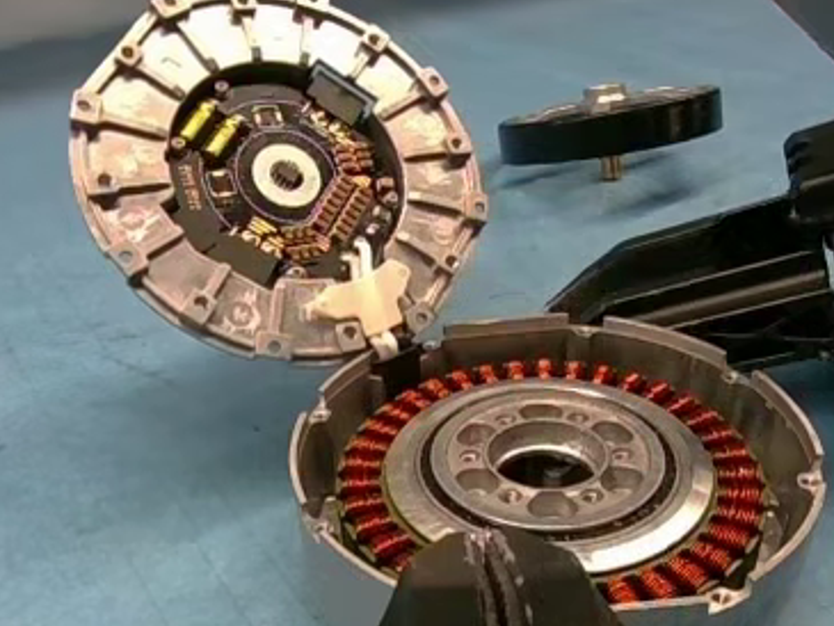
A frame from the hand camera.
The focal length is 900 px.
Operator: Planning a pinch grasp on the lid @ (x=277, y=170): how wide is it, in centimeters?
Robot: The real-world width of the lid @ (x=277, y=170) is close to 8.8 cm.
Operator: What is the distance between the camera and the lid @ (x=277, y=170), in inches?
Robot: The depth of the lid @ (x=277, y=170) is 7.9 in.
